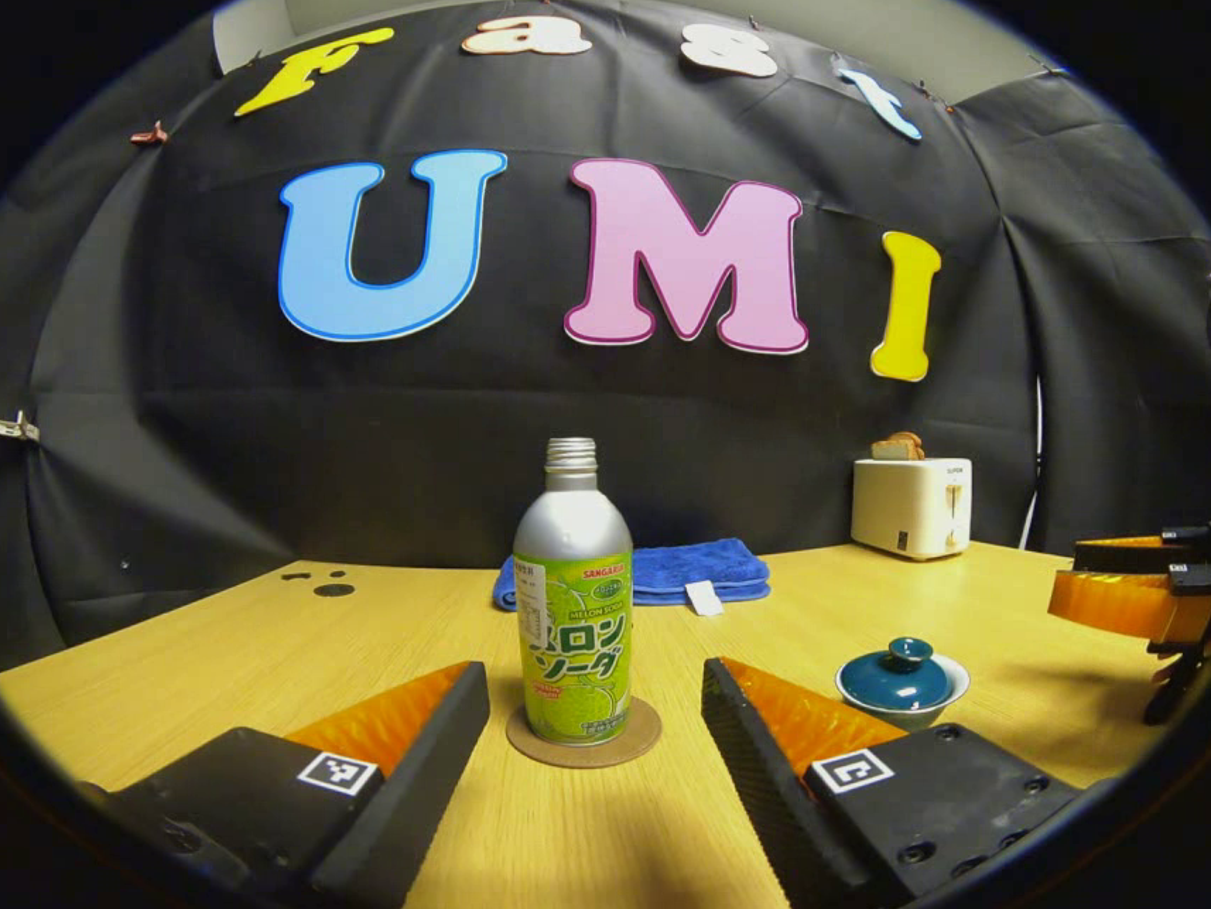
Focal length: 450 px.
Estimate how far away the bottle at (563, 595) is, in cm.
22.9
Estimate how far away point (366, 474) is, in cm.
53.1
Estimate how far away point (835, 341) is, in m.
0.608
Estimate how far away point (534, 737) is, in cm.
22.0
